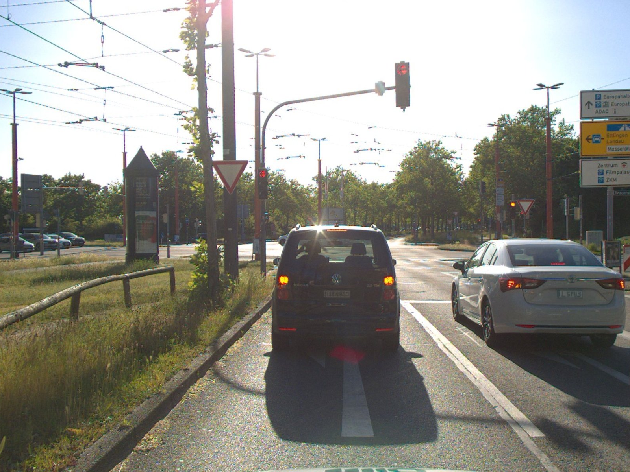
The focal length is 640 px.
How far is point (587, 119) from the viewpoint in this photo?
22.3m

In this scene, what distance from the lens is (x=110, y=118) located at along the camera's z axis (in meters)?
22.0

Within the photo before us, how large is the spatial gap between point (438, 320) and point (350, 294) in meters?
3.95

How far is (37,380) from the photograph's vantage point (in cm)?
519

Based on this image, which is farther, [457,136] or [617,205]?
[617,205]

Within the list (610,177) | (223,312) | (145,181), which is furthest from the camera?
(145,181)

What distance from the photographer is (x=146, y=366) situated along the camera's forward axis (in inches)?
256

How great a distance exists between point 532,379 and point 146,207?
2582 centimetres

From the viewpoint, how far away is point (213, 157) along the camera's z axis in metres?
12.5

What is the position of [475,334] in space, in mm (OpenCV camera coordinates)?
(2522, 1467, 9890)

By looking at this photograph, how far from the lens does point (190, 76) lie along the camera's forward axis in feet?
40.3

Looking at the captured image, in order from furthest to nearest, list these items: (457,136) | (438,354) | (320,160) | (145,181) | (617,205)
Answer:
(320,160) → (617,205) → (457,136) → (145,181) → (438,354)

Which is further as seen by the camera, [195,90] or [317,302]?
[195,90]

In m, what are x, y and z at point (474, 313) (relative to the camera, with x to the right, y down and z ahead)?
(2.58, 1.20, 10.20)

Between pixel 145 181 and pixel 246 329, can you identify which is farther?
pixel 145 181

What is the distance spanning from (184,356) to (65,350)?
199cm

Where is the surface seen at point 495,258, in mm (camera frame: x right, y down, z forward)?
(2720, 327, 9479)

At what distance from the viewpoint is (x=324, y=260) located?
32.4 feet

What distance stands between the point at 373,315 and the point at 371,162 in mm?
29268

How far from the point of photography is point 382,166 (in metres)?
38.7

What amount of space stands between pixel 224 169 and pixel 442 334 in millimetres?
6772

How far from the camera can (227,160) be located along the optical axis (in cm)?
1462

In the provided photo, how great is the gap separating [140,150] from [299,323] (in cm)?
2461
